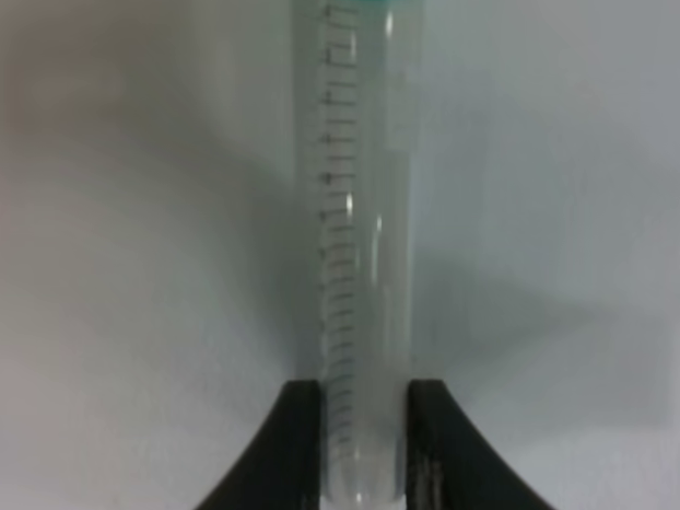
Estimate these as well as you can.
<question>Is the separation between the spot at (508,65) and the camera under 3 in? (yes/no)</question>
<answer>no</answer>
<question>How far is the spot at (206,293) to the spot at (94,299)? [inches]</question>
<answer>approximately 0.8 in</answer>
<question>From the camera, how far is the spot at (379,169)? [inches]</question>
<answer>approximately 4.7 in</answer>
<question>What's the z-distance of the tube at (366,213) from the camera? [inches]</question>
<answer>approximately 4.8 in</answer>
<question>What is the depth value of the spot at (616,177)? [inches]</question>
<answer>approximately 4.8 in</answer>
